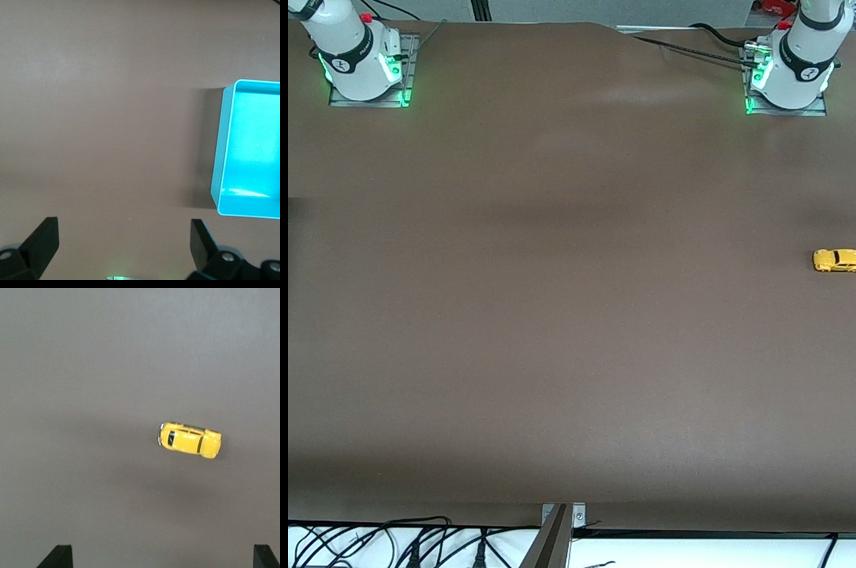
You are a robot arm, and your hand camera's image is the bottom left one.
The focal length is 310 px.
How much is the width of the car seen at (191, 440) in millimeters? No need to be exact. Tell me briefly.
To fit around the car seen at (191, 440), the fingers should spread 46 millimetres.
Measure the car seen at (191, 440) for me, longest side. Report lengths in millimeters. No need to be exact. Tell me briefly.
End to end, the car seen at (191, 440) spans about 109 millimetres.
